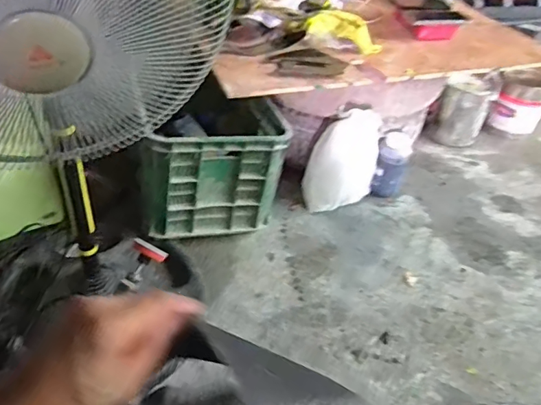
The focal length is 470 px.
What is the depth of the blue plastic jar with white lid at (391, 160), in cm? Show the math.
Edges: (398, 130), (385, 198)
Actual size ≈ 20.6 cm
Apparent size = √((398 - 385)² + (198 - 130)²) = 69 px
Distance = focal length × actual size / apparent size = 470 × 20.6 / 69 = 140.3 cm
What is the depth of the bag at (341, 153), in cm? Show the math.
Edges: (354, 106), (328, 211)
Actual size ≈ 30.8 cm
Apparent size = √((354 - 328)² + (211 - 106)²) = 108 px
Distance = focal length × actual size / apparent size = 470 × 30.8 / 108 = 134.0 cm
